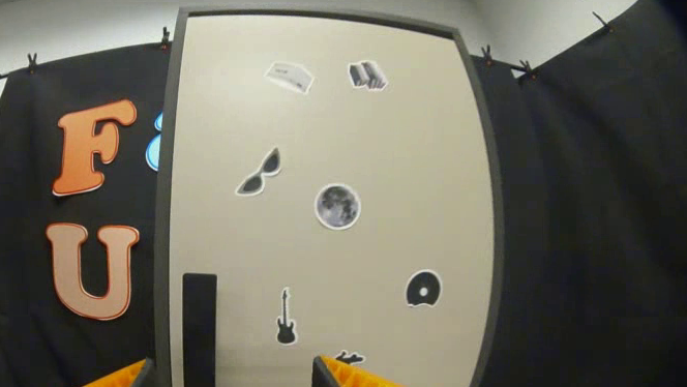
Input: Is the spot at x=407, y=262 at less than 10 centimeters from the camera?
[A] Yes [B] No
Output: B
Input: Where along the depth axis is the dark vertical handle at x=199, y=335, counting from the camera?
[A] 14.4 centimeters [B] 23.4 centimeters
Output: B
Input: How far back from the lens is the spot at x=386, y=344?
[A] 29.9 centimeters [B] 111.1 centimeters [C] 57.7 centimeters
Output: A
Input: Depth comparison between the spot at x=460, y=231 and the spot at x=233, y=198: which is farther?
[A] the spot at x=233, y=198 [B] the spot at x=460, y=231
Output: B
